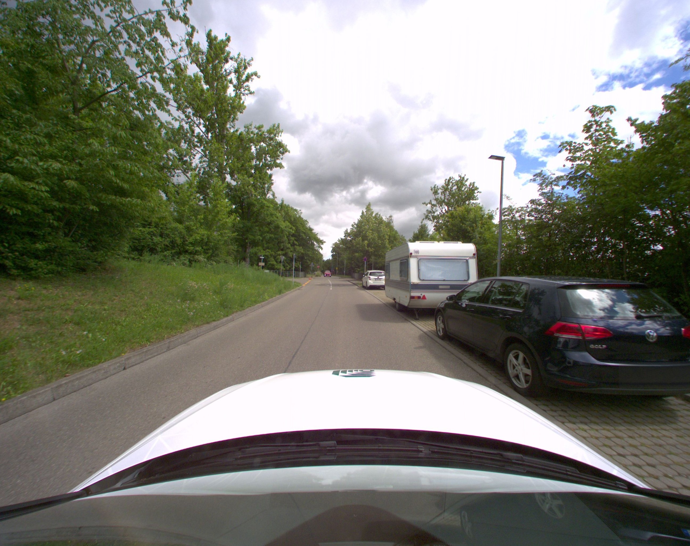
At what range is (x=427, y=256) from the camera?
8010 millimetres

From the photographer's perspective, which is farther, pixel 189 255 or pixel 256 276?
pixel 256 276

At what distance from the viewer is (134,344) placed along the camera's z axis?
4668mm

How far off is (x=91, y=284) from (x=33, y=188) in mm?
2762

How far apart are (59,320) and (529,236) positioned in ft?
41.3

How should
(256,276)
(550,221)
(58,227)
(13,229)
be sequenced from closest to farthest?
(13,229)
(58,227)
(550,221)
(256,276)

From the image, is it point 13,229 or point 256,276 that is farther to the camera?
point 256,276

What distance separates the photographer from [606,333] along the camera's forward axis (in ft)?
8.55

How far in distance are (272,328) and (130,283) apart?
474 cm

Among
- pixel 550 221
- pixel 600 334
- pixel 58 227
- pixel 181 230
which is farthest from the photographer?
pixel 181 230

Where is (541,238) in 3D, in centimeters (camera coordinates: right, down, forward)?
(645, -111, 870)

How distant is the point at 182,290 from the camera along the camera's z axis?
8597 millimetres

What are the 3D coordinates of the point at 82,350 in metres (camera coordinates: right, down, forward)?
(-4.09, 1.20, 3.95)

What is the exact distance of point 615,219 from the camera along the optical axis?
8161 millimetres

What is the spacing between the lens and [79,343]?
428 centimetres

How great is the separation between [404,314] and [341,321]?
2315 mm

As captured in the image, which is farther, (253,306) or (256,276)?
(256,276)

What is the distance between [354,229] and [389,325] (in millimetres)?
21646

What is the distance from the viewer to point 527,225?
9.07m

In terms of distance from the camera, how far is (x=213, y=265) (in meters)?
16.1

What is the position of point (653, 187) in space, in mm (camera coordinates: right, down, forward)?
(6564, -1797, 5576)

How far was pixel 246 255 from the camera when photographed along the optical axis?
2667 cm

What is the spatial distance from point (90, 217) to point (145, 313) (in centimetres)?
308
